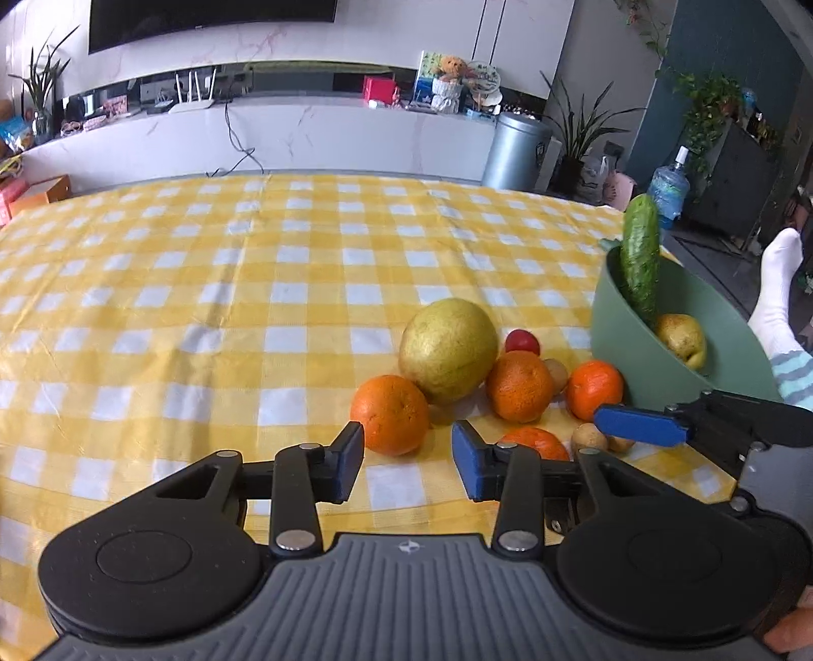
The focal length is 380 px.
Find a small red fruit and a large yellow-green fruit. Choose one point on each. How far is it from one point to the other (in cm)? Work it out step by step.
Small red fruit: at (521, 340), depth ≈ 27.6 cm
Large yellow-green fruit: at (450, 345), depth ≈ 21.7 cm
Gap across the image ≈ 6.0 cm
Depth gap = 27.6 - 21.7 = 5.9 cm
Total distance = √(gap across the image² + depth gap²) = √(6.0² + 5.9²) = 8.4 cm
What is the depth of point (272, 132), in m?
1.377
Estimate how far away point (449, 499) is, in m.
0.200
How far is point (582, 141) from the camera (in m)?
1.723
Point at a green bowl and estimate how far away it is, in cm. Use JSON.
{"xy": [679, 386], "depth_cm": 20.2}
